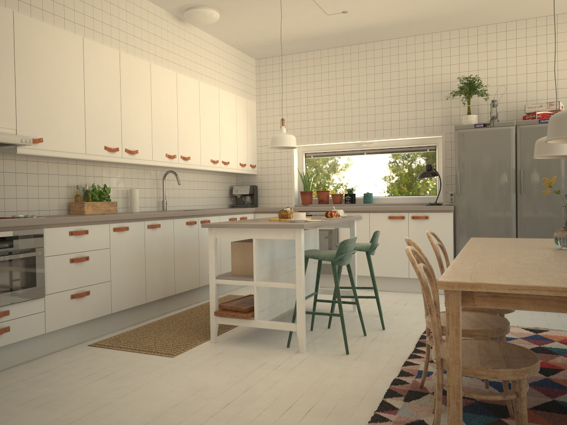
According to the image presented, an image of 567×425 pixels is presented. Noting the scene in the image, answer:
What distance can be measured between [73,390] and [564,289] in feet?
8.06

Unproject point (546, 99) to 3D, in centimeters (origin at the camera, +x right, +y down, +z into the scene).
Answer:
(276, -114, 515)

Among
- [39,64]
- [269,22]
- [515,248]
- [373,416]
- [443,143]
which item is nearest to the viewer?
[373,416]

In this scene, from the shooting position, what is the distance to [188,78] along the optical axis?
513 cm

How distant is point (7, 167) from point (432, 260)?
398 centimetres

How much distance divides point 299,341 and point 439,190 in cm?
299

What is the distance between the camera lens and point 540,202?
473 cm

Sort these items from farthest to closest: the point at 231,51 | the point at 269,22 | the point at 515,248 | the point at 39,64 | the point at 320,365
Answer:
the point at 231,51, the point at 269,22, the point at 39,64, the point at 320,365, the point at 515,248

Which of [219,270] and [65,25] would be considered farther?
[219,270]

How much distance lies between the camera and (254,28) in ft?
17.6

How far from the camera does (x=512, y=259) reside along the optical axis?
204 centimetres

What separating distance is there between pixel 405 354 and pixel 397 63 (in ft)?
12.2

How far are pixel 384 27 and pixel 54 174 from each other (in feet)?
12.2

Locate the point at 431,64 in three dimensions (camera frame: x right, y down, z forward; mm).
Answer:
(1694, -1653, 5616)

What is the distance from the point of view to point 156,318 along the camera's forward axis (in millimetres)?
4321

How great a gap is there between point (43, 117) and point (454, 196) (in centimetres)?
421

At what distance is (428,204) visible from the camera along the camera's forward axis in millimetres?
5454

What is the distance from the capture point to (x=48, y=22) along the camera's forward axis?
356 cm

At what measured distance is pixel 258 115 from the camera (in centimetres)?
654

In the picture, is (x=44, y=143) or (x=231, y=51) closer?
(x=44, y=143)

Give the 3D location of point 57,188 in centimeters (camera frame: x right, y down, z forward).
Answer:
(-185, -16, 402)

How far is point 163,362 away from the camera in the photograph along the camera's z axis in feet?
10.3

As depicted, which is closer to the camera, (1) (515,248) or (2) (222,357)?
(1) (515,248)
